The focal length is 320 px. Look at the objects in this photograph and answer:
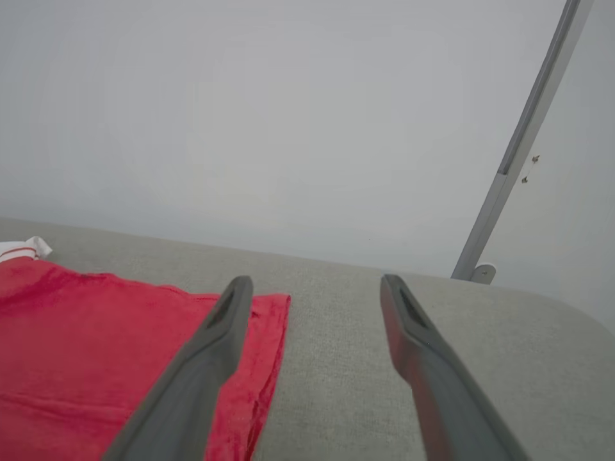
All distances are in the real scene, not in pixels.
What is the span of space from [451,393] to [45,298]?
373 millimetres

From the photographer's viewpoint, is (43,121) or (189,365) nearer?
(189,365)

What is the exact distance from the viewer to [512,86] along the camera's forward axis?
43.8 cm

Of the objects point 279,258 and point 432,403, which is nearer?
point 432,403

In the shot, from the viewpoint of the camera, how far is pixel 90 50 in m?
0.419

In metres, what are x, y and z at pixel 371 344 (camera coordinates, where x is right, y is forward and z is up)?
(0.062, 0.301, -0.109)

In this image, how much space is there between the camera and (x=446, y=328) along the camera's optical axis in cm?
33.7

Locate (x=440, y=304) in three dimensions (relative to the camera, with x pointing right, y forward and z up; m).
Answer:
(0.157, 0.371, -0.088)

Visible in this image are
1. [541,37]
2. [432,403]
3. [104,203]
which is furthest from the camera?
[104,203]

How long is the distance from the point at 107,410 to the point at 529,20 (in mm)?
614

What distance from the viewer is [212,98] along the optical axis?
458 millimetres

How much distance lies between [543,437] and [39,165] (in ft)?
2.468

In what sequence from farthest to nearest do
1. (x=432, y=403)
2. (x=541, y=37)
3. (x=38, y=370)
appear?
(x=541, y=37) → (x=38, y=370) → (x=432, y=403)

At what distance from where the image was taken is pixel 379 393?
0.849 ft

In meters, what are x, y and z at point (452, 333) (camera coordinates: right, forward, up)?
(0.154, 0.331, -0.109)

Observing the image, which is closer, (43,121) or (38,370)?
(38,370)

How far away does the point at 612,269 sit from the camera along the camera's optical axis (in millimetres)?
630

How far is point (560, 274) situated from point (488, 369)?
1.630 ft

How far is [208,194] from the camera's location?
0.545 metres

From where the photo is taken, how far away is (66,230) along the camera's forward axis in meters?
0.419

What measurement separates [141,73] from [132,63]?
16 mm

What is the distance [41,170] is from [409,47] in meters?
0.617

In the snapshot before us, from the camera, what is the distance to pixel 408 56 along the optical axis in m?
0.419
